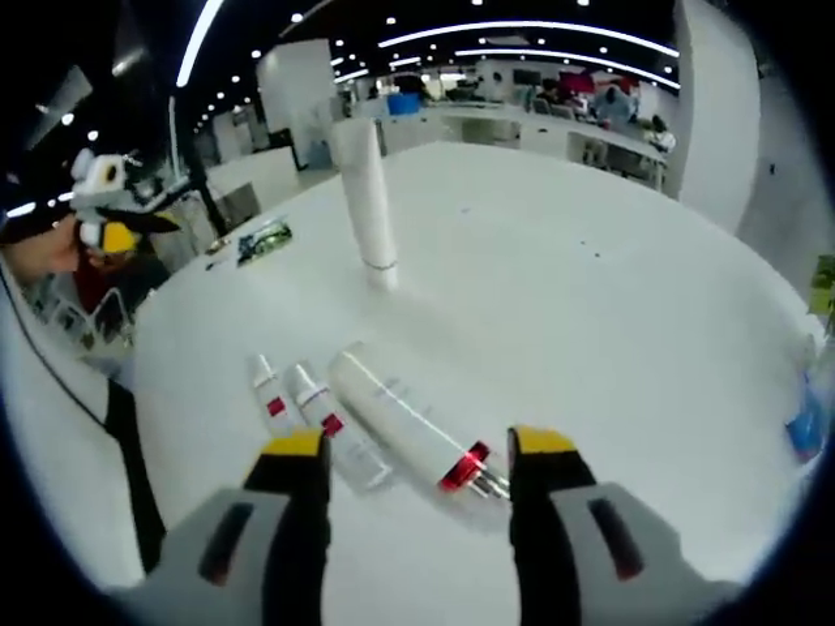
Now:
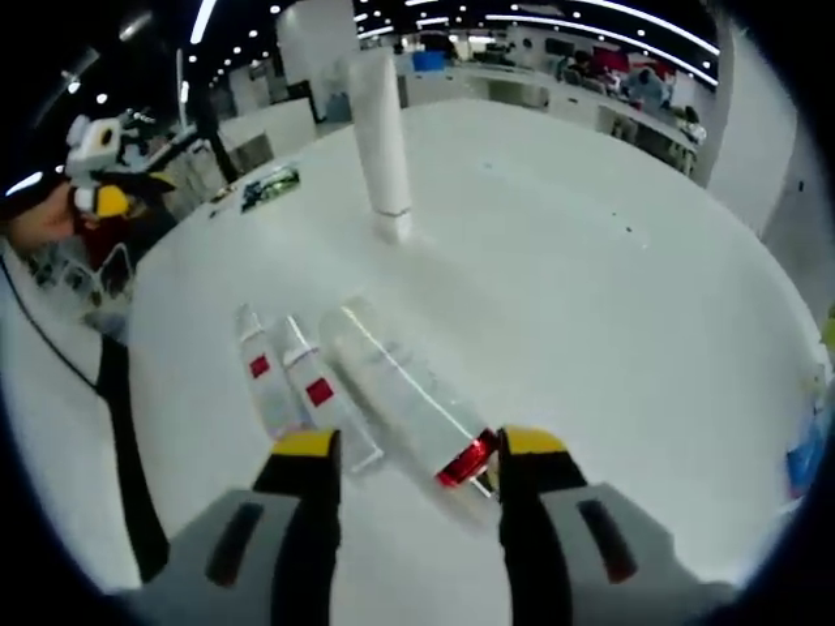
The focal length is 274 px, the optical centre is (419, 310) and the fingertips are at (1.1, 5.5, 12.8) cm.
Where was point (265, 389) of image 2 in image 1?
[282, 425]
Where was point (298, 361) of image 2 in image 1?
[310, 401]
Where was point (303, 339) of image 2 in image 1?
[312, 383]
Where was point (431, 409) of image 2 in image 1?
[429, 432]
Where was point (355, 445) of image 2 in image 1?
[366, 465]
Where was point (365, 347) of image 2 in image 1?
[368, 385]
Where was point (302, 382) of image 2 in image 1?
[315, 418]
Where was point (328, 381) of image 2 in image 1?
[337, 416]
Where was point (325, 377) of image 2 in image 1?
[335, 413]
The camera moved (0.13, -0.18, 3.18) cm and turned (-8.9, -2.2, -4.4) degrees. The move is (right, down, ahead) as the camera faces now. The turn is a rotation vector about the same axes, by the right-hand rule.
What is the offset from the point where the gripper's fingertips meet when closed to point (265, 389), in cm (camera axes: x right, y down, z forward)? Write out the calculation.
Match in image 1: (282, 425)
Lens distortion: significant, but it mostly cancels in the depth
Corrected for the turn = (282, 425) rotated by (8.9, 2.2, 4.4) degrees = (295, 367)
Parallax in x = 295 - 265 = 30 px
Pixels from centre = 295 - 419 = -124 px
Depth = (focal length * move right - pixels from centre * move ahead) / parallax = (274 * 0.13 - (-124) * 3.18) / 30 = (35.62 - (-394.32)) / 30 = 429.94 / 30 = 14.3 cm
Right of the camera ~ -9.4 cm
Down from the camera ~ 4.8 cm
Offset = (right, down, depth) - fingertips = (-9.4, 4.8, 14.3) - (1.1, 5.5, 12.8) = (-10.5, -0.7, 1.5) cm
Would closing now pinch that exact spot? no
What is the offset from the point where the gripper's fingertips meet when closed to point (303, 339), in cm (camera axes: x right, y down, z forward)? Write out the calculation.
Match in image 1: (312, 383)
Lens distortion: too large to triangulate
Depth by eye ~ 17.5 cm
Right of the camera ~ -8.0 cm
Down from the camera ~ 2.0 cm
Offset = (right, down, depth) - fingertips = (-8.0, 2.0, 17.5) - (1.1, 5.5, 12.8) = (-9.1, -3.5, 4.7) cm
Would closing now pinch that exact spot? no
